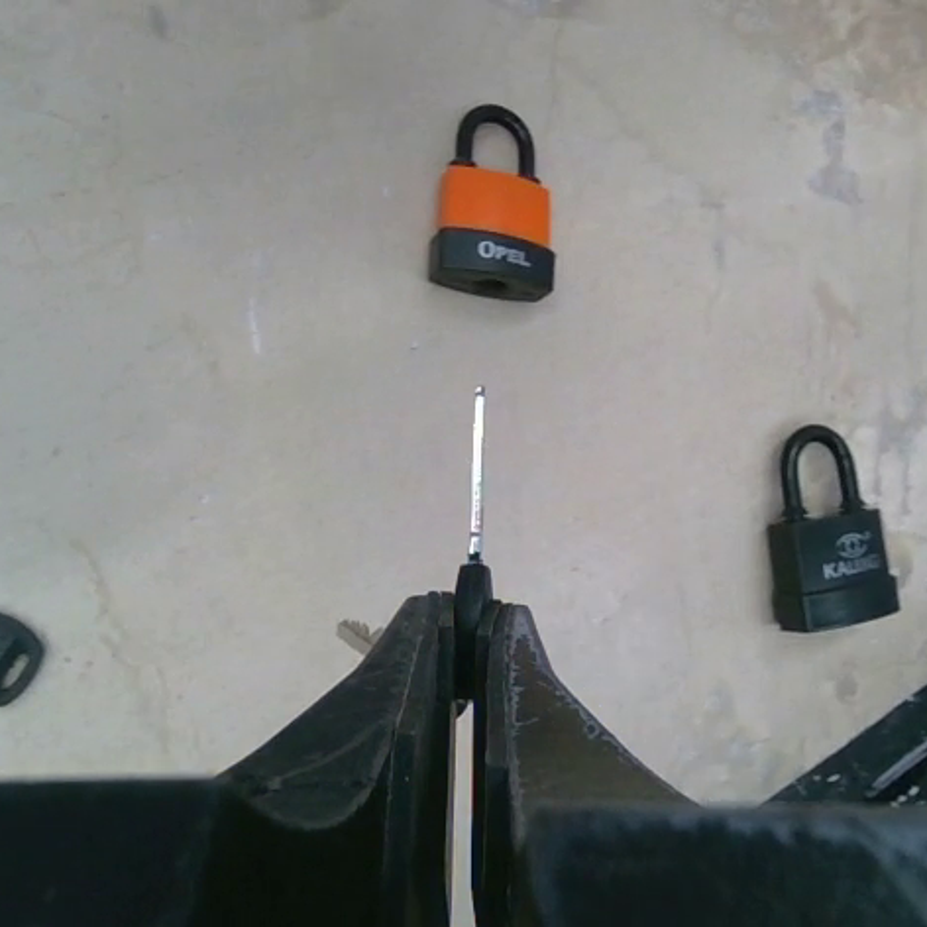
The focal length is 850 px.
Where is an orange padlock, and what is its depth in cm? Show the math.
Pixel: (490, 246)
Opposite edges: (438, 195), (549, 207)
Apparent span = √((549 − 438)² + (207 − 195)²) = 112 px
Actual span ≈ 4.2 cm
Distance = focal length × actual span ÷ apparent span = 850 × 4.2 ÷ 112 = 31.9 cm
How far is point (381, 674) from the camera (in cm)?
10.3
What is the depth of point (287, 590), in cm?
29.5
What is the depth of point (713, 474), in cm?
37.1
